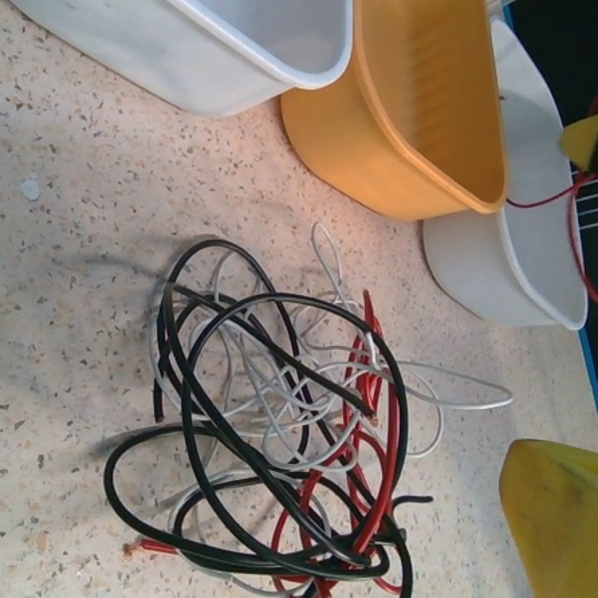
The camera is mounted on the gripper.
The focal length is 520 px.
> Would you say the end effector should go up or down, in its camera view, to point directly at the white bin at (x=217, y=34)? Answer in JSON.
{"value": "up"}
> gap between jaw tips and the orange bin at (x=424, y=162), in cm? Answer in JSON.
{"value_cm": 20.5}
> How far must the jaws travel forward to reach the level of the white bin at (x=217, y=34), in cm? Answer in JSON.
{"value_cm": 13.0}
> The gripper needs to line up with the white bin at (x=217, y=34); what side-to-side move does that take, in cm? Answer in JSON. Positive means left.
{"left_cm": 0.9}
